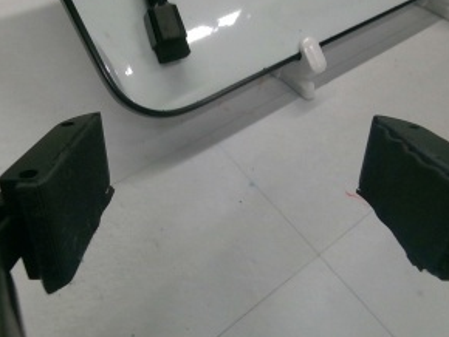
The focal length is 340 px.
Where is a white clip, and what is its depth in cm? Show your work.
Pixel: (298, 73)
Endpoints: (292, 87), (320, 50)
Apparent size = √((320 - 292)² + (87 - 50)²) = 46 px
Actual size ≈ 3.0 cm
Distance from the camera = focal length × actual size / apparent size = 340 × 3.0 / 46 = 22.2 cm
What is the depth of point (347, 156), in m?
0.195
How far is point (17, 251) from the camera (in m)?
0.071
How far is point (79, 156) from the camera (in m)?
0.083
